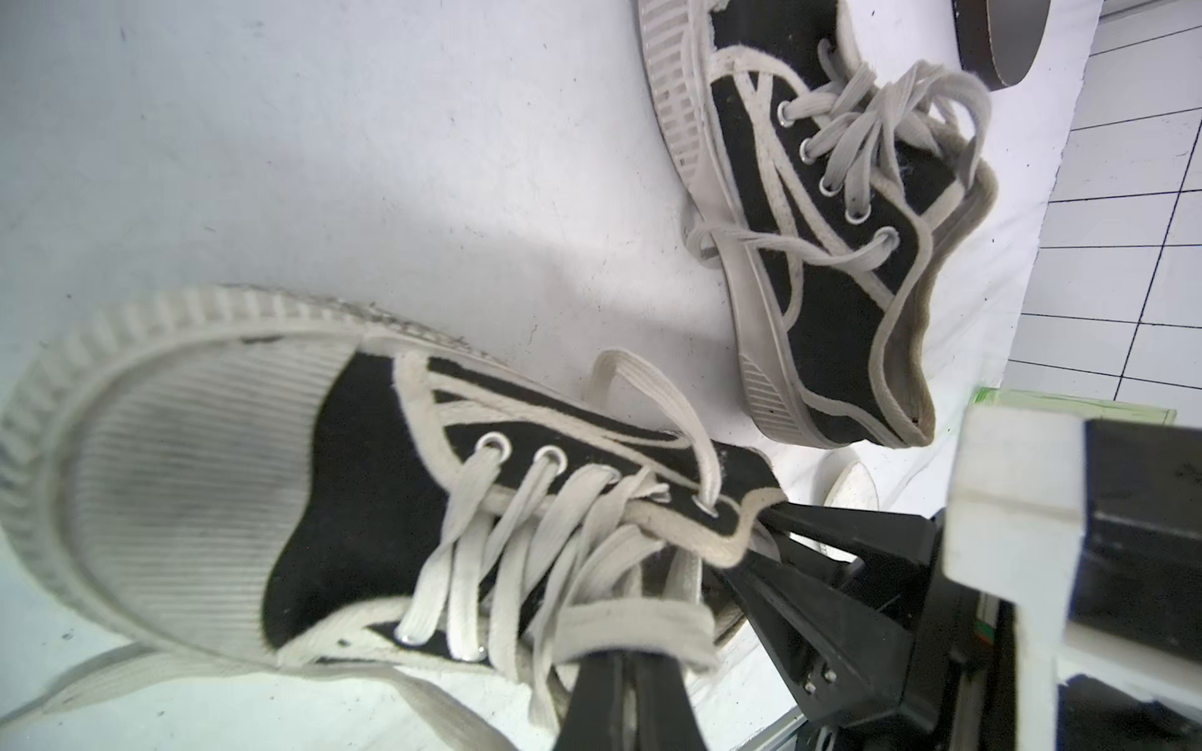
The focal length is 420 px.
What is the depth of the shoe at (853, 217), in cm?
16.0
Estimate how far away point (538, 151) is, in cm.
14.9
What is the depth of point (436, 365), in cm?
10.6
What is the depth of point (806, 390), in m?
0.190
